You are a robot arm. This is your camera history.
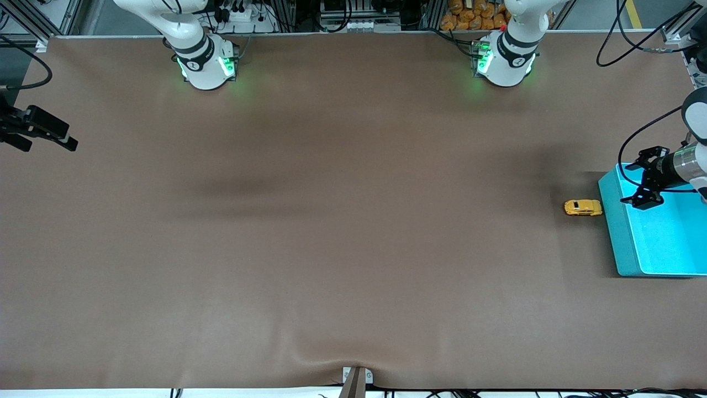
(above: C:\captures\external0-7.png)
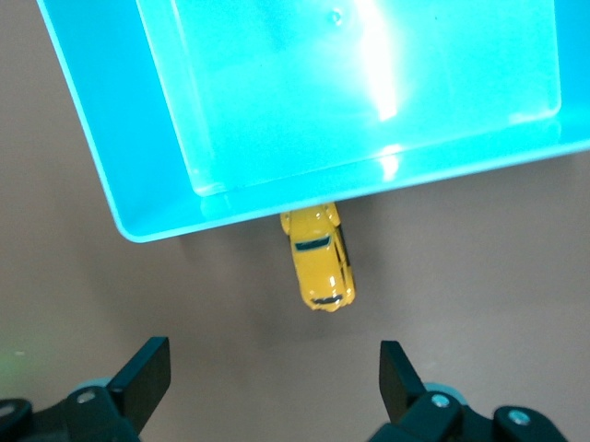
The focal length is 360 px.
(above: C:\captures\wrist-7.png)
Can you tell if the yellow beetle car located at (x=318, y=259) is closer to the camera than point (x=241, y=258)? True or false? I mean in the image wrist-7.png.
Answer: true
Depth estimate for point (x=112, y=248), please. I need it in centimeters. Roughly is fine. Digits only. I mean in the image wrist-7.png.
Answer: 34
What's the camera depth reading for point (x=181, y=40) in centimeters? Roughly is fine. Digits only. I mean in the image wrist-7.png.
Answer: 29
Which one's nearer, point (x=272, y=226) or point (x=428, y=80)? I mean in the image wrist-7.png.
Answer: point (x=428, y=80)
